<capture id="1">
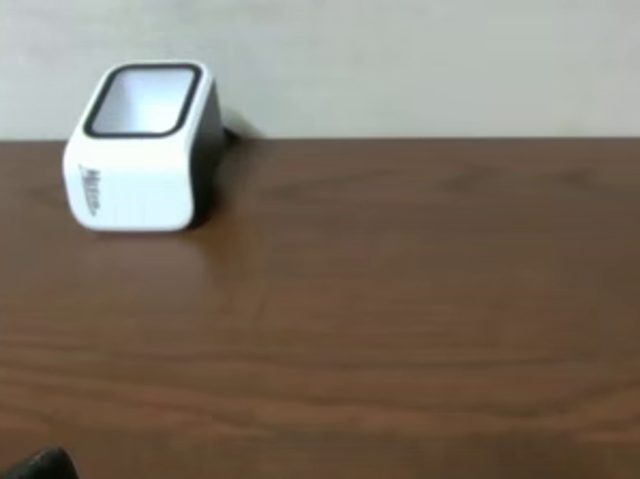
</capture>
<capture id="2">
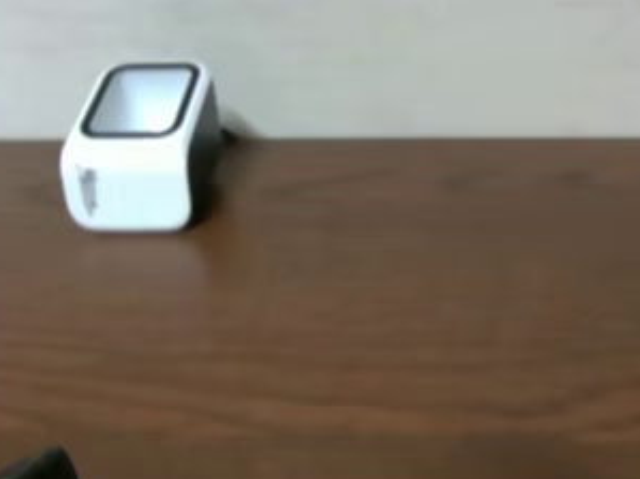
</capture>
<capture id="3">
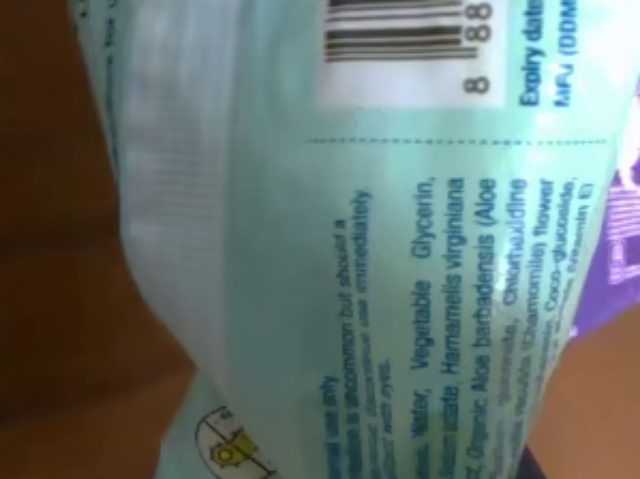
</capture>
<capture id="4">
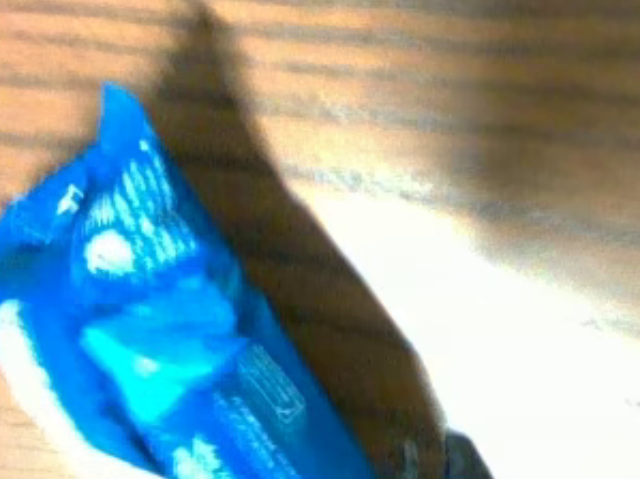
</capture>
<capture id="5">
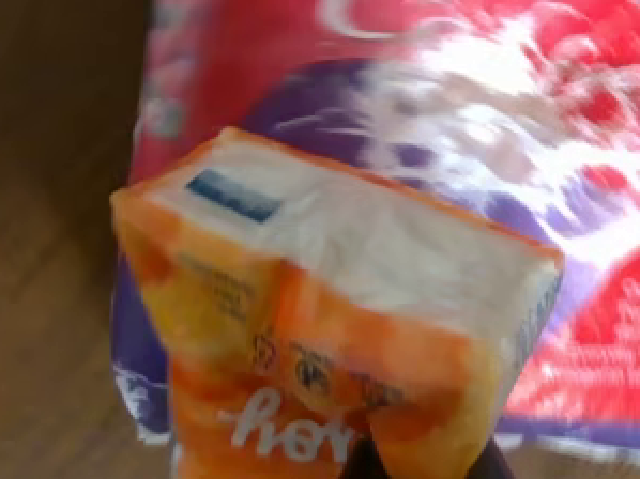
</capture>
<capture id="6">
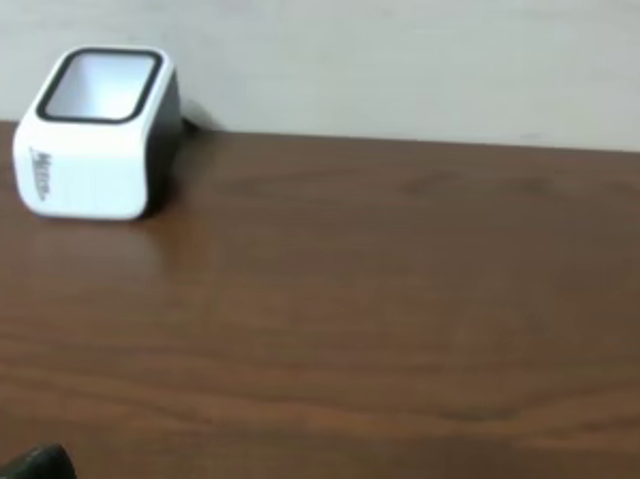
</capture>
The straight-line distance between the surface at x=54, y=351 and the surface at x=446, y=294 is 0.217 m.
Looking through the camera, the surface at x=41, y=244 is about 0.473 m away.
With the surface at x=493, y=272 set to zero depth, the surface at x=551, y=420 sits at -0.111 m.
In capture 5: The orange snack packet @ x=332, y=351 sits 0.079 m from the camera.
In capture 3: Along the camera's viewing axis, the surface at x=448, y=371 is 0.063 m out.
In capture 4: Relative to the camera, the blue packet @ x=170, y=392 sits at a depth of 0.119 m.
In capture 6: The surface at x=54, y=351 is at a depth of 0.381 m.
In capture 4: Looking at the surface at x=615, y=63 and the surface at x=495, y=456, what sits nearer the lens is the surface at x=615, y=63.
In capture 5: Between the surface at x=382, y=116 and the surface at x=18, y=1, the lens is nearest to the surface at x=382, y=116.
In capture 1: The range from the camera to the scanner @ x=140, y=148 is 0.471 m.
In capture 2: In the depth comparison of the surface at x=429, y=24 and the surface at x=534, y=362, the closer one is the surface at x=534, y=362.
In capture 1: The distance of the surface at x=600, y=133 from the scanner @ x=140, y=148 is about 0.362 m.
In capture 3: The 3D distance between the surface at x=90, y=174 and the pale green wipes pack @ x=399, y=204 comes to 0.090 m.
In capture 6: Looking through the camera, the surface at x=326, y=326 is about 0.391 m away.
